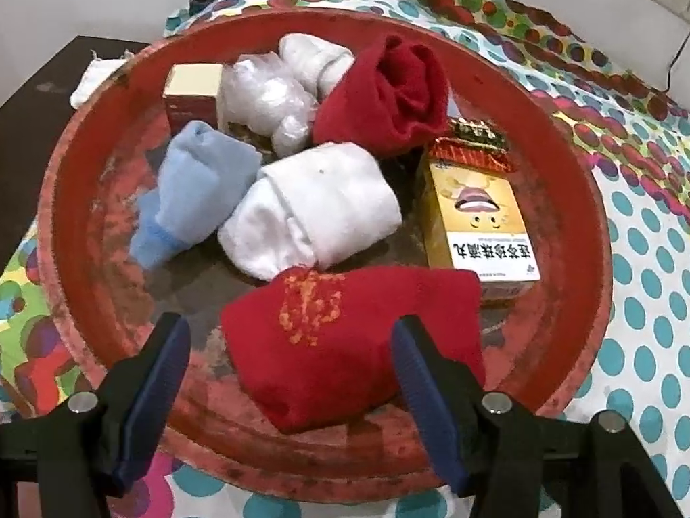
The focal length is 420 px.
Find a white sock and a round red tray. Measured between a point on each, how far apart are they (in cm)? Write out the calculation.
White sock: pixel (312, 211), depth ≈ 18.1 cm
Round red tray: pixel (584, 215), depth ≈ 20.7 cm
Gap across the image ≈ 17.0 cm
Depth gap = 20.7 - 18.1 = 2.6 cm
Total distance = √(gap across the image² + depth gap²) = √(17.0² + 2.6²) = 17.2 cm
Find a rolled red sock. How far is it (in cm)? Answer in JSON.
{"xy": [387, 99], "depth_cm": 18.3}
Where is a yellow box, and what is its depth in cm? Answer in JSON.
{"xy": [475, 228], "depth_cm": 19.5}
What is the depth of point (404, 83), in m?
0.19
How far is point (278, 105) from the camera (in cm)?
23.9
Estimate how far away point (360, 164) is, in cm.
19.3
